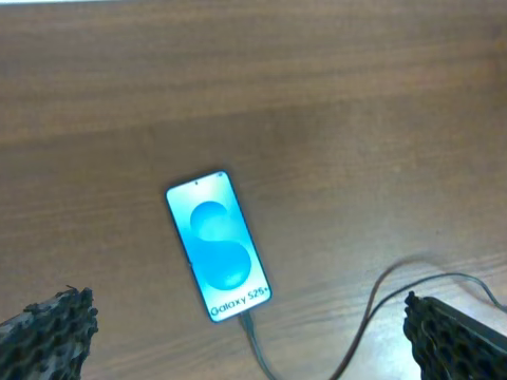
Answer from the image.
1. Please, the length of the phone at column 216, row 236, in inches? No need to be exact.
6 inches.
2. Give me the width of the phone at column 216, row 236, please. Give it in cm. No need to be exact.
7 centimetres.
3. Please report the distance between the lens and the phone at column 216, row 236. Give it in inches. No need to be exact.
15 inches.
